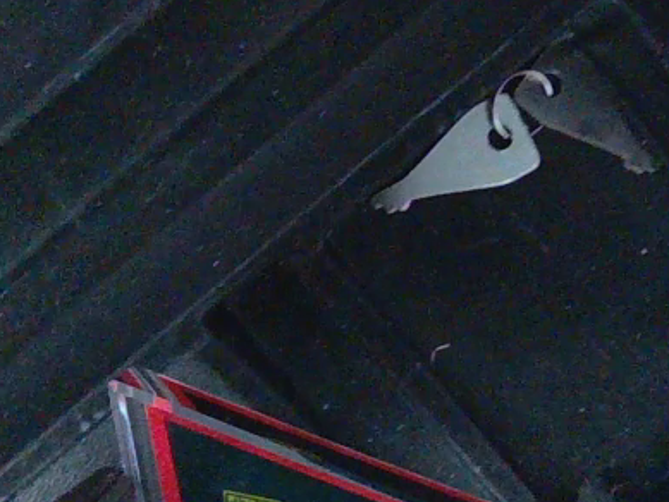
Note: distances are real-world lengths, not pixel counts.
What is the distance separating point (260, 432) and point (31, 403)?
60 mm

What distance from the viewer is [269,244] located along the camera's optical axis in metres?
0.122

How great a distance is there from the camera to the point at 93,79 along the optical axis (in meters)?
0.130

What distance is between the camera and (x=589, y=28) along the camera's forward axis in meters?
0.134

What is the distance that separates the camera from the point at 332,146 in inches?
5.01

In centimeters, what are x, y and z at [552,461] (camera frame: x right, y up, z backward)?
(4.9, -4.7, -14.8)

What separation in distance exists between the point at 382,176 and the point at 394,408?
51mm

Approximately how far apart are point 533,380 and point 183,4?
10.6cm

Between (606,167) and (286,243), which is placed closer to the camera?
(286,243)

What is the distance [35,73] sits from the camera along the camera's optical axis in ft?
0.425

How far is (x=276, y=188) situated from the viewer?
0.129 metres

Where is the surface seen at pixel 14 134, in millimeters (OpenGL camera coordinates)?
(-61, 22, -131)

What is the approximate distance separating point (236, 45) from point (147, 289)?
1.99 inches

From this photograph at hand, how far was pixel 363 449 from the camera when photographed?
0.143 meters

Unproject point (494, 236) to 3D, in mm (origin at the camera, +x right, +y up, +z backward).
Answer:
(34, 3, -142)

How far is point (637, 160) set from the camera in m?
0.142

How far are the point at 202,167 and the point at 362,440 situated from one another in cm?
6.6

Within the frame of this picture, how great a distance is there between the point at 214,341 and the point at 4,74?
65 mm

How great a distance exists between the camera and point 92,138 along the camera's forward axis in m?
0.132
